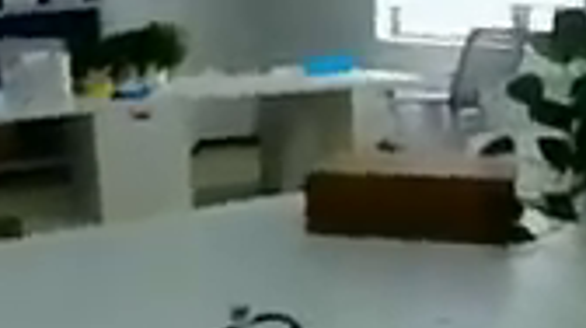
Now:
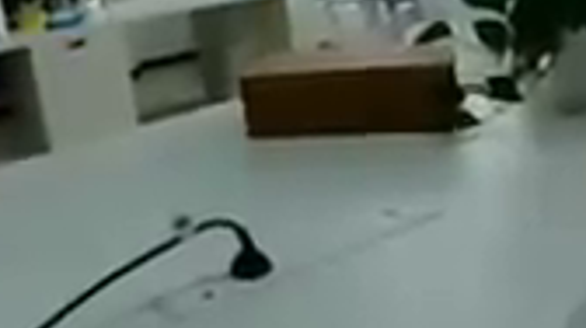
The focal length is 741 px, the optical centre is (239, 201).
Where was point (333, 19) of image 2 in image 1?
[396, 118]
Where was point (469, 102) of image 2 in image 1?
[526, 218]
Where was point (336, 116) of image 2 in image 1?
[396, 220]
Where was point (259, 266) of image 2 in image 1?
out of view
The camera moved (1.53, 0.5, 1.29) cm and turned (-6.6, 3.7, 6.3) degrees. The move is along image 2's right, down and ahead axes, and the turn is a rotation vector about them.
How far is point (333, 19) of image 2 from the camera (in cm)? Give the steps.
Match in image 1: (396, 118)
Lens distortion: small
Without the rotation = (396, 118) rotated by (6.6, -3.7, -6.3) degrees = (335, 17)
Parallax in x = 335 − 333 = 2 px, too small to triangulate
Depth by eye ≈ 328.6 cm
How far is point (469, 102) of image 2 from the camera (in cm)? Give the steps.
Match in image 1: (526, 218)
Lens distortion: too large to triangulate
Depth by eye ≈ 99.2 cm
